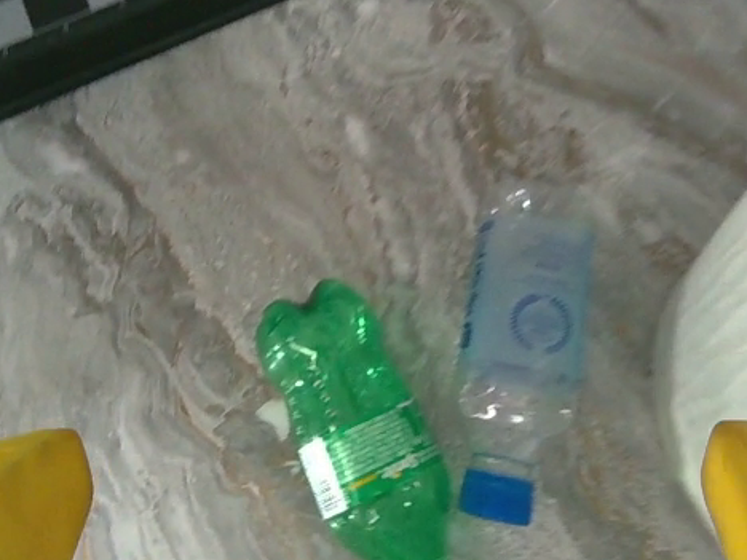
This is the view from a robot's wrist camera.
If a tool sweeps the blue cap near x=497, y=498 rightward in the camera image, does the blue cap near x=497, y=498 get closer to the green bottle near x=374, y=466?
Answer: no
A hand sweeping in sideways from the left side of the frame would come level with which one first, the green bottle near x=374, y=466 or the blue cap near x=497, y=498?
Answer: the green bottle
